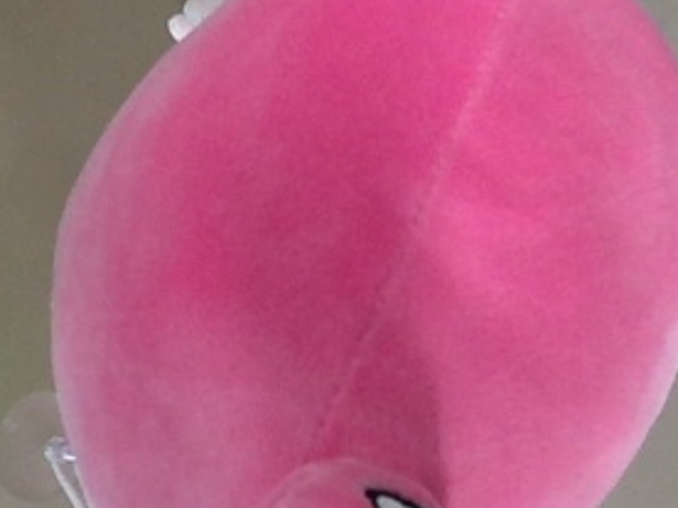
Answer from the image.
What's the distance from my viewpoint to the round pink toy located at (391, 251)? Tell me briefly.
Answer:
Its depth is about 189 mm.
